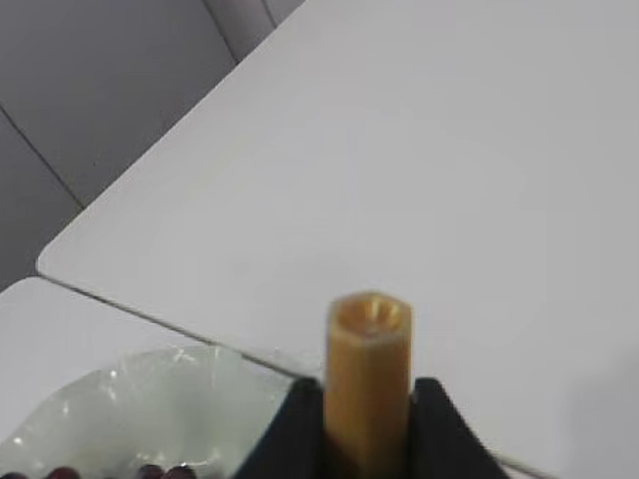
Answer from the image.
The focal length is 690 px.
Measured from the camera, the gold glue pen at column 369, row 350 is 4 inches away.
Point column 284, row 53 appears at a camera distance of 33 inches.
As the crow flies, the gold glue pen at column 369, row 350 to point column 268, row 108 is 26 inches.
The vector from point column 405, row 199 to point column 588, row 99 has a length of 7 inches.
